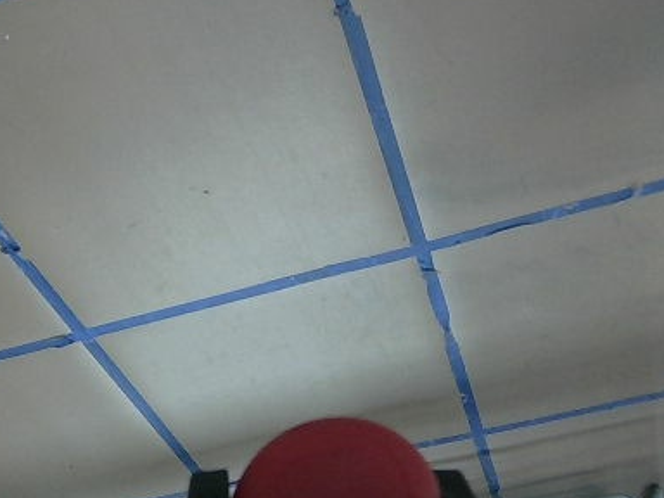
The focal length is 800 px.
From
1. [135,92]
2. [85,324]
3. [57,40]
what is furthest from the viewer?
[85,324]

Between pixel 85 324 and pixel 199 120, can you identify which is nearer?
pixel 199 120

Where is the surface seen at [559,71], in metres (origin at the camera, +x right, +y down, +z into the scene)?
(0.119, -0.093, 0.430)

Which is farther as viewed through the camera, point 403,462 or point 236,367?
point 236,367

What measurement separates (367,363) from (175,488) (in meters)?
0.235

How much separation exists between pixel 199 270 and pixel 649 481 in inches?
19.67

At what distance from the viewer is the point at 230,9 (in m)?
0.383

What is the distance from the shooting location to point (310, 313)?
21.83 inches

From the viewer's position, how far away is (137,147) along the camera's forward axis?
43.6 cm

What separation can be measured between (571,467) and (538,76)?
1.424 ft

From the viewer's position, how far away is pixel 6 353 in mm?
554

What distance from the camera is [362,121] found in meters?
0.440

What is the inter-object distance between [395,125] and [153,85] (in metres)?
0.133

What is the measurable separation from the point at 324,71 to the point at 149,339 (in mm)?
246

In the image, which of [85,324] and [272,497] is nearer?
[272,497]

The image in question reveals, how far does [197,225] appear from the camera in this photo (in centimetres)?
48.3

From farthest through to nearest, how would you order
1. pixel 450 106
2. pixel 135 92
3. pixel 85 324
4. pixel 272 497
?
pixel 85 324
pixel 450 106
pixel 135 92
pixel 272 497

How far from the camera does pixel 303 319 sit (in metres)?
0.557

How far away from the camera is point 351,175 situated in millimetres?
467

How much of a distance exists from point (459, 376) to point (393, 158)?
22.8 cm

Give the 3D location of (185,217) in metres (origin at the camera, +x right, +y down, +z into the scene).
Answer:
(-0.088, -0.019, 0.478)

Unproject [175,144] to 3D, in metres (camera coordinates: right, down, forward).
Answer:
(-0.087, -0.058, 0.438)

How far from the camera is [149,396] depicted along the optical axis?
0.606m
